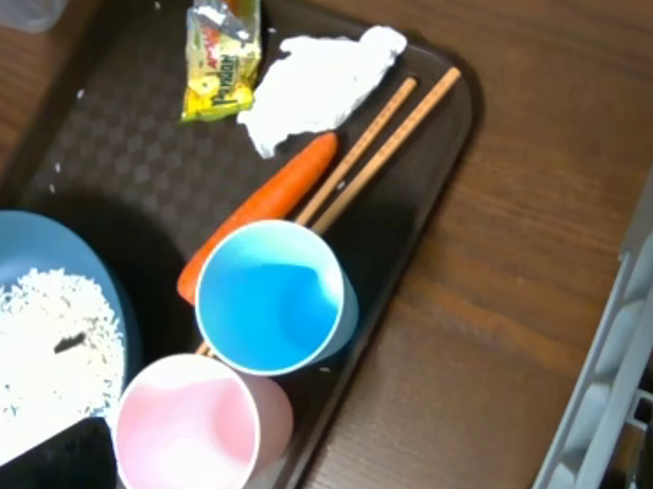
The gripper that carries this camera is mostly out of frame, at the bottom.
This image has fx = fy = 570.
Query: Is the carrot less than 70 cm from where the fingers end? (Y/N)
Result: Y.
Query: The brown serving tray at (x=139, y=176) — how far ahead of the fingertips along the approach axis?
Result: About 31.8 cm.
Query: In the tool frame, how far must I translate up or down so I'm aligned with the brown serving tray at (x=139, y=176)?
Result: Down by 4.3 cm.
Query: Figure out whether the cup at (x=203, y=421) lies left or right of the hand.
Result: Left.
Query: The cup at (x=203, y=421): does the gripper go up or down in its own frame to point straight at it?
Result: Down.
